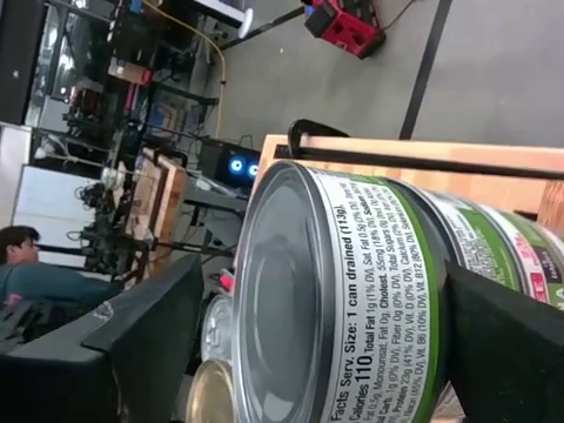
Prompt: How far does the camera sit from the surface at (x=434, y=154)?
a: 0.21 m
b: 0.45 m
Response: b: 0.45 m

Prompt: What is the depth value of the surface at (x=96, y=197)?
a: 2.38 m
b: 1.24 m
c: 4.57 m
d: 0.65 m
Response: a: 2.38 m

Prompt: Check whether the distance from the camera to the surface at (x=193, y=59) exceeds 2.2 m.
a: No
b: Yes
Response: b: Yes

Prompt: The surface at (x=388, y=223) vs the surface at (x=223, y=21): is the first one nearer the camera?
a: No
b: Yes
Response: b: Yes

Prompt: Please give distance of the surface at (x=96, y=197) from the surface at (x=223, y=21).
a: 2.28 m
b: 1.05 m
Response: a: 2.28 m

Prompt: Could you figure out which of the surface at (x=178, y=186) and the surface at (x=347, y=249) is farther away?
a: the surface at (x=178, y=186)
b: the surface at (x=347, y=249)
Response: a: the surface at (x=178, y=186)

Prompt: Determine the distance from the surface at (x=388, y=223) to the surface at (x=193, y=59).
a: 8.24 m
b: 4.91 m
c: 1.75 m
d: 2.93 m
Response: b: 4.91 m

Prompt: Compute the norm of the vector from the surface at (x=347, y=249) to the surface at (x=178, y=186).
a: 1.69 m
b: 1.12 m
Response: a: 1.69 m

